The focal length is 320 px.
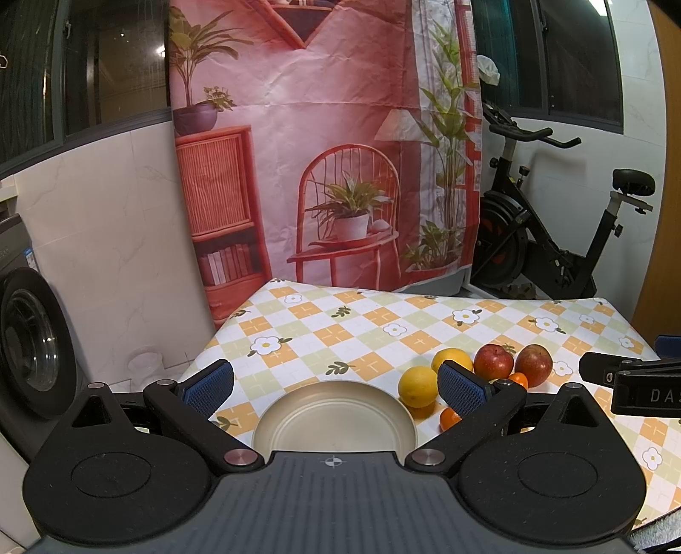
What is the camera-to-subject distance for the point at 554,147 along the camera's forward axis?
1.22 meters

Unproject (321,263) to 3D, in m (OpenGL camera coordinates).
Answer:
(-0.042, 0.085, -1.101)

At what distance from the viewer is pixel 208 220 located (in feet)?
2.77

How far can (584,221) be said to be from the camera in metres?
1.19

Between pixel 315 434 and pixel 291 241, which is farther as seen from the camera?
pixel 291 241

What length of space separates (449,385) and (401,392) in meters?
0.30

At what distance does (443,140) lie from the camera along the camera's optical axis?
3.784ft

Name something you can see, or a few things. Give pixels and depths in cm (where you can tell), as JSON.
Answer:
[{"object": "cream bowl", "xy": [336, 416], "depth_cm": 40.3}, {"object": "washing machine", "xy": [30, 341]}]

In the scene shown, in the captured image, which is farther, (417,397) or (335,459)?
(417,397)

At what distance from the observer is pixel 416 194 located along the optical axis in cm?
119.0

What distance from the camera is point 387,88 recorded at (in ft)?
3.11

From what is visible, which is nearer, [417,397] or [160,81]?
[417,397]

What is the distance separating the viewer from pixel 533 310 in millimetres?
602

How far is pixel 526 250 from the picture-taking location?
134.1 centimetres

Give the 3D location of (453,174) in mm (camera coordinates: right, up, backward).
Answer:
(511, 490, -1242)

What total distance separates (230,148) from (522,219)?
1.25m

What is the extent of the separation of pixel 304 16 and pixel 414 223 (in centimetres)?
88.4

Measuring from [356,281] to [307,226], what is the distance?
0.990ft
